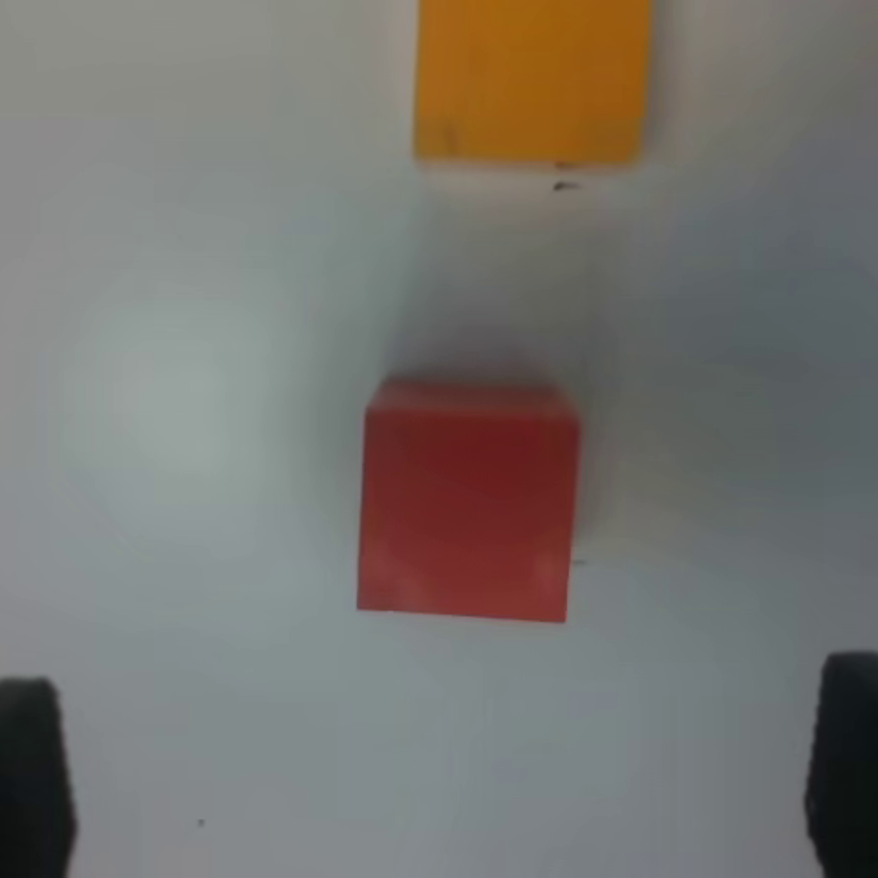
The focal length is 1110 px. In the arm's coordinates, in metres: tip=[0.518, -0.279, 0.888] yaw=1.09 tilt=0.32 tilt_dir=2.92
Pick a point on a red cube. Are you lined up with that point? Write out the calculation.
Red cube: pixel (467, 525)
Going straight down, the gripper lands at: (429, 570)
Offset right in the image ≈ 0.007 m
Offset up in the image ≈ 0.009 m
Image right, in the arm's axes = (cos(yaw), sin(yaw)) = (cos(1.09), sin(1.09)) = (0.462, 0.887)
Image up, in the arm's axes = (-sin(yaw), cos(yaw)) = (-0.887, 0.462)
Move = offset right × image right + offset up × image up = 0.007 × (0.462, 0.887) + 0.009 × (-0.887, 0.462) = (-0.005, 0.010) m
New position = tip + move = (0.518, -0.279) + (-0.005, 0.010) = (0.513, -0.269) m
Distance to move = √((-0.005)² + 0.010²) = 0.011 m
Lined up (within 0.02 m)? 0.011 < 0.02, so yes
